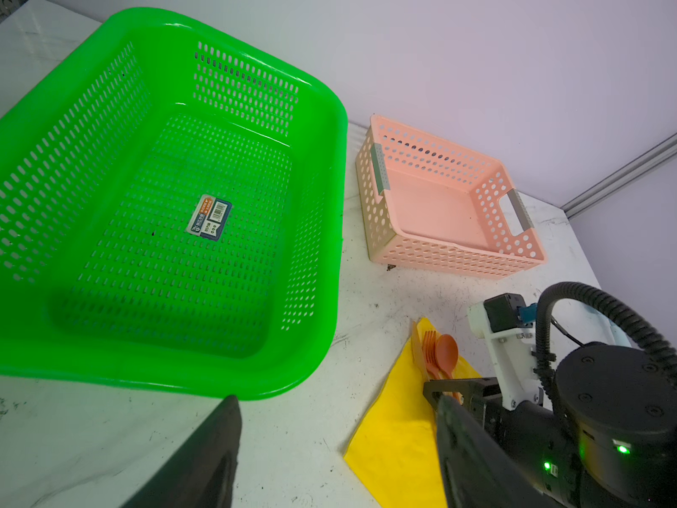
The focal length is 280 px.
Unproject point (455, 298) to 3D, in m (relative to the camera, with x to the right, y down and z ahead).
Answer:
(0.182, 0.064, 0.444)

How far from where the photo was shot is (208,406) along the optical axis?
259mm

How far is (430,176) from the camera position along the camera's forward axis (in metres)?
0.543

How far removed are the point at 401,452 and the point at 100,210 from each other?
0.388m

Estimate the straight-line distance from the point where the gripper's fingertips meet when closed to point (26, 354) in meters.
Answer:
0.177

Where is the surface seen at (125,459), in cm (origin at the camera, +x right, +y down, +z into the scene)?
(-16.4, 14.8, 22.4)

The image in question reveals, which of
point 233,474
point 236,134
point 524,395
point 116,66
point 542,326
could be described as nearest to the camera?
point 233,474

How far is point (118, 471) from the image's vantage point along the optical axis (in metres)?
0.219

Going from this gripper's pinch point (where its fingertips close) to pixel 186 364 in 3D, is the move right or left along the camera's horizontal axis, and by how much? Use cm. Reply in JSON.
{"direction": "left", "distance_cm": 9.8}

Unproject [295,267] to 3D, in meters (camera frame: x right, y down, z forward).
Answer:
(-0.047, 0.014, 0.316)

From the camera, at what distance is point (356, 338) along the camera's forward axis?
347 millimetres

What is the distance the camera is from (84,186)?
27.4 centimetres

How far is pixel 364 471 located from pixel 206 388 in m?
0.190

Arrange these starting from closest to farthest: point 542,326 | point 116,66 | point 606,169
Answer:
point 542,326, point 116,66, point 606,169

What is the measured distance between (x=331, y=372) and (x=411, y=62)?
0.482 meters

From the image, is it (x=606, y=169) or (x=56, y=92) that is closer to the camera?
(x=56, y=92)

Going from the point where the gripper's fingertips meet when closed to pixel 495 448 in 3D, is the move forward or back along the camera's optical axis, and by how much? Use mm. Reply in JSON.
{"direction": "back", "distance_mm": 24}

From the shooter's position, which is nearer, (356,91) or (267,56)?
(267,56)

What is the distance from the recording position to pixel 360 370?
0.331 m

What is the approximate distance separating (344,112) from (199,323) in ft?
0.974

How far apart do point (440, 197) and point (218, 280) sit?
422 millimetres

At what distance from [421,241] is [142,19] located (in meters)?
0.392

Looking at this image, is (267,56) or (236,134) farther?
(236,134)

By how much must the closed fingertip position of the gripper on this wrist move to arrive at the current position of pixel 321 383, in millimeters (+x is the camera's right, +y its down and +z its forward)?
(-18, 79, 212)

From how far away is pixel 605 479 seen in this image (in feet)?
0.539

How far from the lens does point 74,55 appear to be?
0.255 metres

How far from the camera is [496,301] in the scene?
0.269 metres
